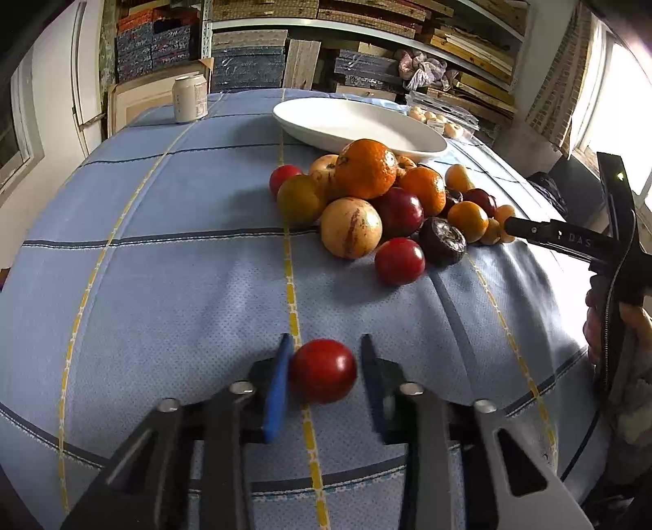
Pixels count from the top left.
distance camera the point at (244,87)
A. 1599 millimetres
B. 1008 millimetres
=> B. 1008 millimetres
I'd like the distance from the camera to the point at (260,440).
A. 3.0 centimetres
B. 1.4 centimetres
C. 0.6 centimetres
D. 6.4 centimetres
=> D. 6.4 centimetres
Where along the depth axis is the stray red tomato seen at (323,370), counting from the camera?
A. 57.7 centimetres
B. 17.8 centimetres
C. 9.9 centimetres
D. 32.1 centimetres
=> C. 9.9 centimetres
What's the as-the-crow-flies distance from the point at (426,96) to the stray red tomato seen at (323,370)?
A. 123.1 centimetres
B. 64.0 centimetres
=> B. 64.0 centimetres
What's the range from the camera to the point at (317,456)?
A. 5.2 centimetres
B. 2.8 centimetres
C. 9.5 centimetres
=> C. 9.5 centimetres
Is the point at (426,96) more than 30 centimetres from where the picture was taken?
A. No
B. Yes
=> B. Yes
